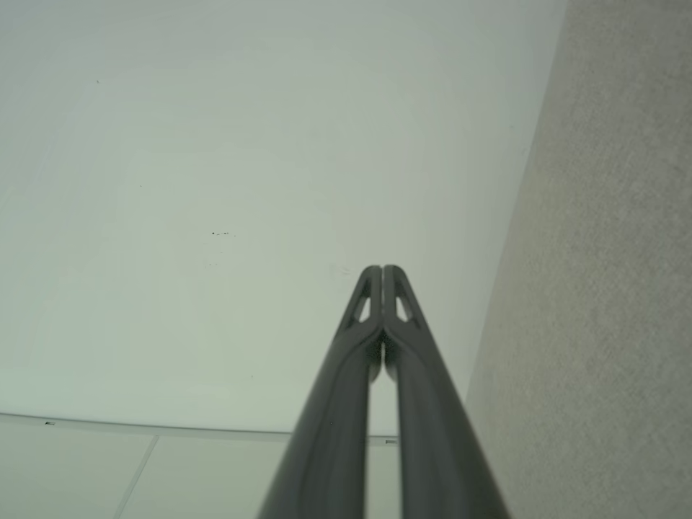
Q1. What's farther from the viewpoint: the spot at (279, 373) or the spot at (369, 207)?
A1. The spot at (279, 373).

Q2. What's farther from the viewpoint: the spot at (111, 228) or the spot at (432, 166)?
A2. The spot at (111, 228).

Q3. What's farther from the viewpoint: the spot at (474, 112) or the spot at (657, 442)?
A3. The spot at (474, 112).

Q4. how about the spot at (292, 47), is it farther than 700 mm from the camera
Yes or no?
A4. No.

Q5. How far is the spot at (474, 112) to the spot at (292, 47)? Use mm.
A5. 293 mm.

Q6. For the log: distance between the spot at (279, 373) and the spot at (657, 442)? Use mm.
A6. 758 mm.

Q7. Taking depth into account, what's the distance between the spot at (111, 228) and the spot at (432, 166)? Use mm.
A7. 598 mm.

